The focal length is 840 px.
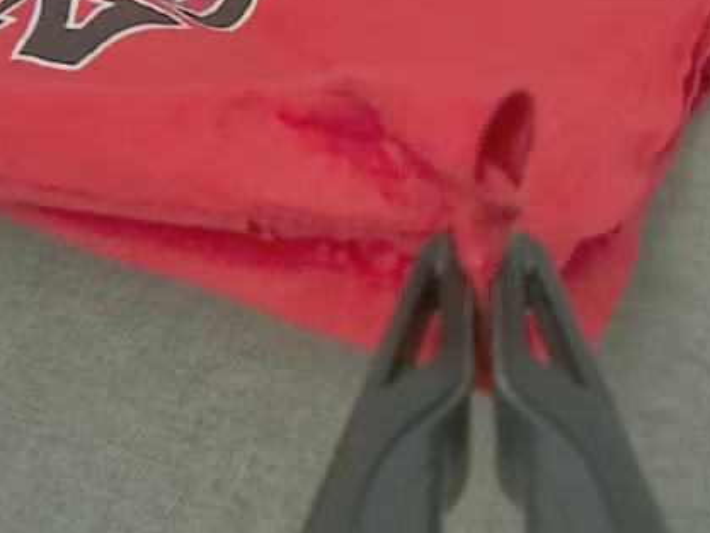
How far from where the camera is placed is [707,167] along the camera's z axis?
0.23 meters

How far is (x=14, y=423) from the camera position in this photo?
0.722 ft

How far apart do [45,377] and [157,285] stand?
3.6 cm

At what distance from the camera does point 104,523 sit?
0.659 ft

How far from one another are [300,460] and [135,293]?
0.230 ft

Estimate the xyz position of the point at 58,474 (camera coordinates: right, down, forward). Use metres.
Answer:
(-0.069, 0.048, 0.210)

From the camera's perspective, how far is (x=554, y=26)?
0.933 feet

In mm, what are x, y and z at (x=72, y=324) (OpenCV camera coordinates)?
(-74, 15, 234)

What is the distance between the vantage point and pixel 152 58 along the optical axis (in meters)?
0.27

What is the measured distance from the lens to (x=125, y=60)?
269 millimetres

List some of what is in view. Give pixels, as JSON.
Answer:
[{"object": "garment", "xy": [154, 67]}]

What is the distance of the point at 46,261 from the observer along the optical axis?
0.25 metres

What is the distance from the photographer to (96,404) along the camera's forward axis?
21.9 cm
